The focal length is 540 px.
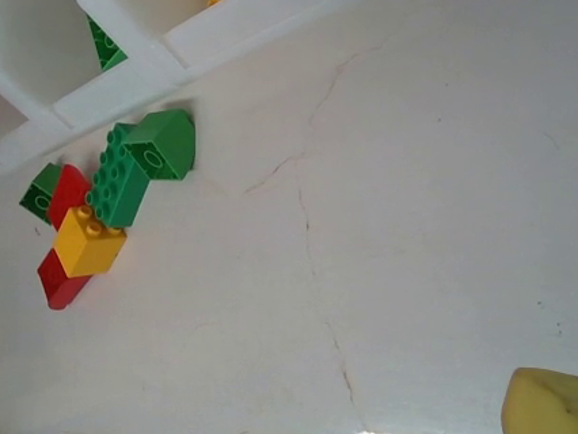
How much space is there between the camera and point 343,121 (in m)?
0.248

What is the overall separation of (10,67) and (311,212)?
219 millimetres

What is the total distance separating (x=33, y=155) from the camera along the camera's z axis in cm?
38.3

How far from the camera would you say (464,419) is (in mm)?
220

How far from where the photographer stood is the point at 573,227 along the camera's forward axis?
19.3 centimetres

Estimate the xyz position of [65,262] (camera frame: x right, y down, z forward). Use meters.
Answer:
(-0.155, 0.032, 0.356)

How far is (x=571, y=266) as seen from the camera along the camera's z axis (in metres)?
0.194

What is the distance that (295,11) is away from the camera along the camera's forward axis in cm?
22.7

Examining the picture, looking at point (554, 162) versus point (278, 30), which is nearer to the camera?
point (554, 162)

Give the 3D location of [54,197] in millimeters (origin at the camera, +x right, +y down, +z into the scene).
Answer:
(-171, -14, 374)

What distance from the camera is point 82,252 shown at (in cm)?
34.4

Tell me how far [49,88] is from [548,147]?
0.295 m

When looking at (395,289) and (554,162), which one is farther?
(395,289)

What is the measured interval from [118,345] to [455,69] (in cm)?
28.8

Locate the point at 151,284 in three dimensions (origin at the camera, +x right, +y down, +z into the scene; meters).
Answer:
(-0.091, 0.044, 0.347)

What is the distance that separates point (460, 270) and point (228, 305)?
13.4cm

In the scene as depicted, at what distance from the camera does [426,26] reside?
0.222m

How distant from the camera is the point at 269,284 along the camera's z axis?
281 mm

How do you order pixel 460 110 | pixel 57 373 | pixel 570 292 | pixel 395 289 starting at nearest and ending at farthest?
1. pixel 570 292
2. pixel 460 110
3. pixel 395 289
4. pixel 57 373

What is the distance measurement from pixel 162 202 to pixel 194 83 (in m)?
0.079

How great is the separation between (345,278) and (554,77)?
117 millimetres

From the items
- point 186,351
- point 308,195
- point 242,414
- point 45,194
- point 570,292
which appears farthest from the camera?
point 45,194
